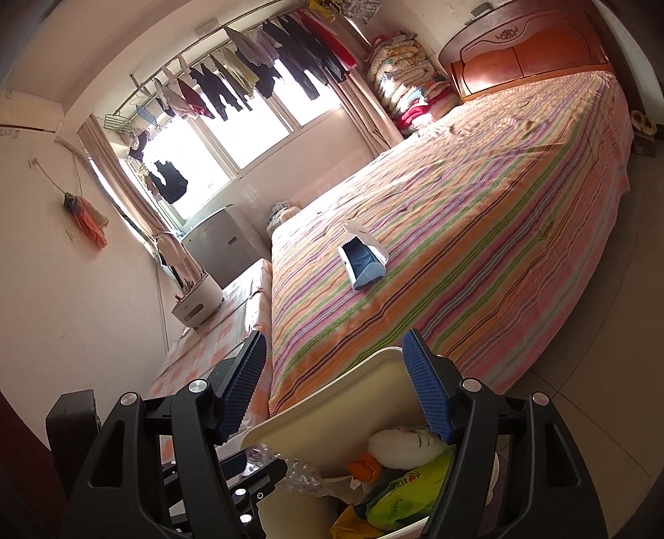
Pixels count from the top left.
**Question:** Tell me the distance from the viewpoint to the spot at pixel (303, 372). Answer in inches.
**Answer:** 12.1 in

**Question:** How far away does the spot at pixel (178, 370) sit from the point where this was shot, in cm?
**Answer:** 61.6 cm

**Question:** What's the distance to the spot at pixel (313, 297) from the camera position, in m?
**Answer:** 0.434 m

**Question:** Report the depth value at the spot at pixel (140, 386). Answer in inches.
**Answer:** 31.2 in

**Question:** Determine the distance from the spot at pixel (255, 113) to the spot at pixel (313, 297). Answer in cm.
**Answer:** 271.8 cm

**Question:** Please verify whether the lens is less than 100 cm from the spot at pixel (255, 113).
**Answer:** no

